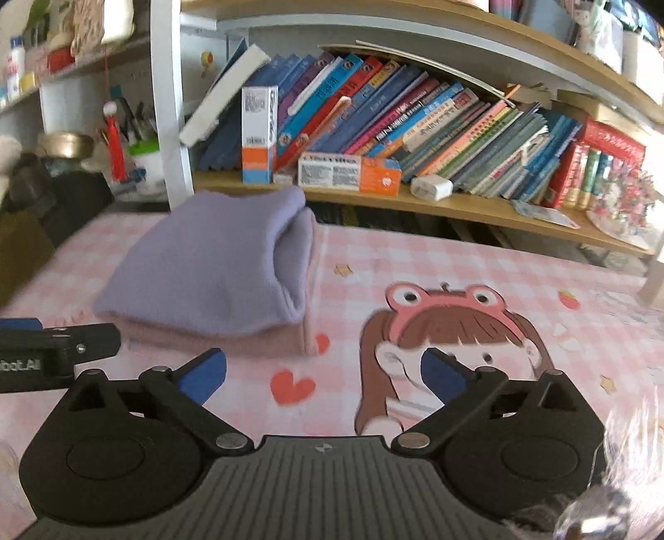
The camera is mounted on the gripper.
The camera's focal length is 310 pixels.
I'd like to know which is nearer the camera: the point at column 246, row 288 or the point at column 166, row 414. point at column 166, row 414
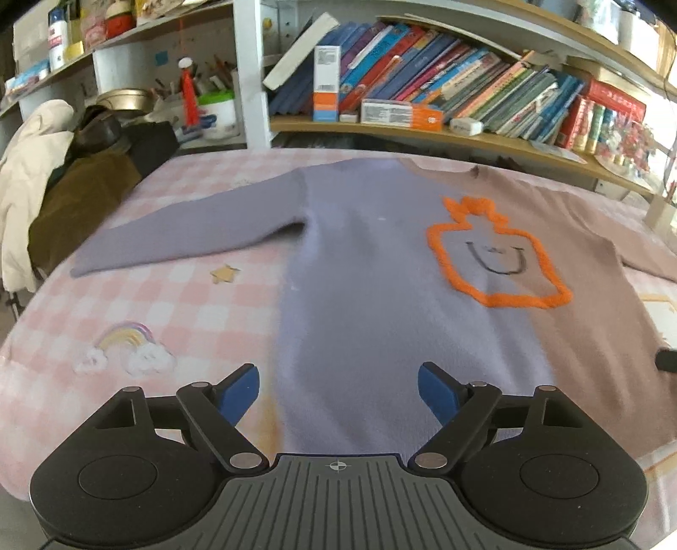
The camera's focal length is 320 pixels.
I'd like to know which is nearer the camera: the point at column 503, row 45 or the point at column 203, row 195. point at column 203, row 195
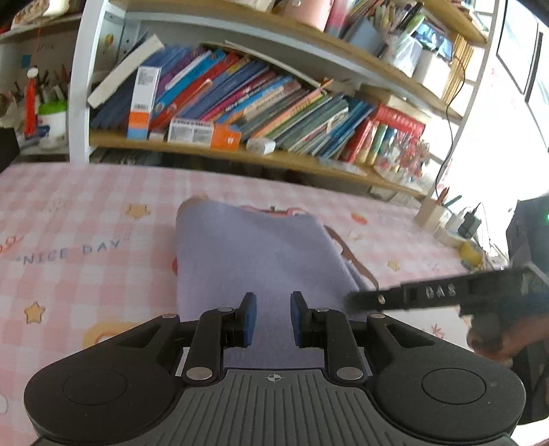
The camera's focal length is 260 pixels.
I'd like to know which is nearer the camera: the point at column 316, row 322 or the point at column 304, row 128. point at column 316, row 322
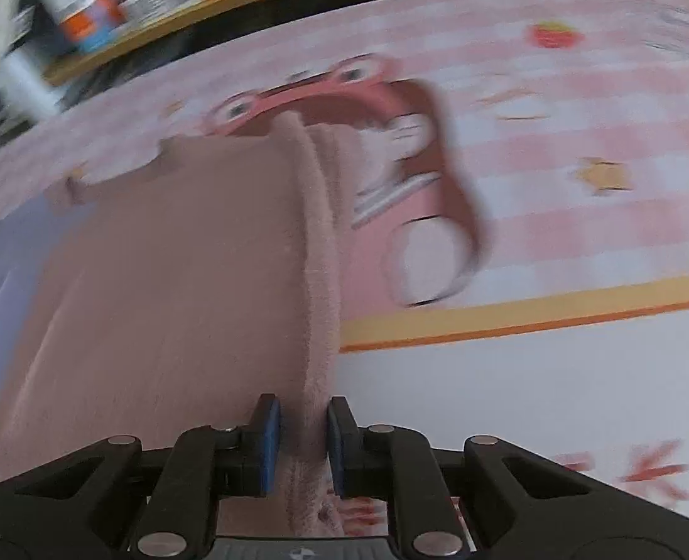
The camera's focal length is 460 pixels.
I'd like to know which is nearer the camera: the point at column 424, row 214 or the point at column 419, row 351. point at column 419, row 351
